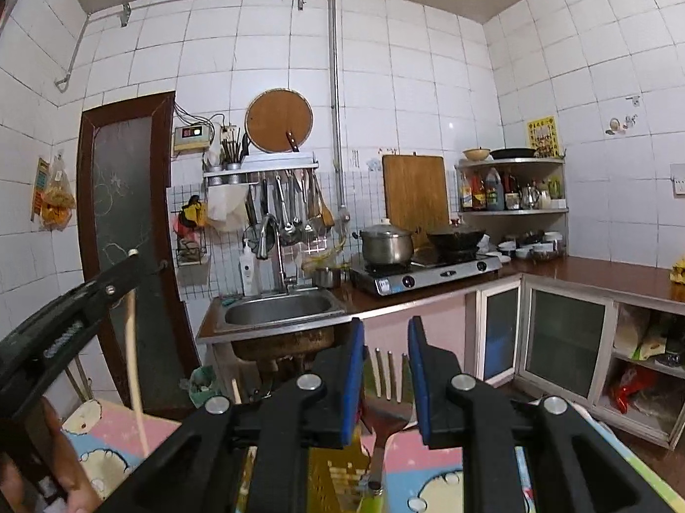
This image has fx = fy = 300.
Against the cartoon-print cloth seen at (x=422, y=481), is the pot seen at (x=387, y=243) farther from or nearer to the camera? Reply farther or closer.

Farther.

Considering only the vertical axis of the image, is the pot seen at (x=387, y=243) down or up from the cartoon-print cloth seen at (x=422, y=481)?

Up.

Is the pot seen at (x=387, y=243) less broad than 100 millimetres?

No.

